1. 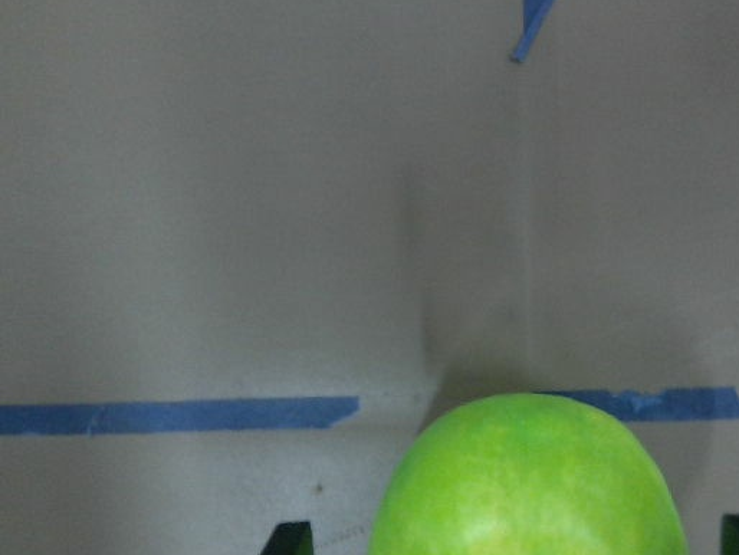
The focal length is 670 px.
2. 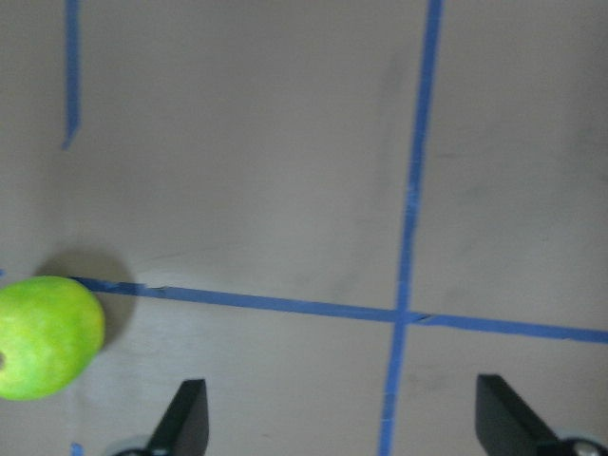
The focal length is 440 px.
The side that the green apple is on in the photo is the left.
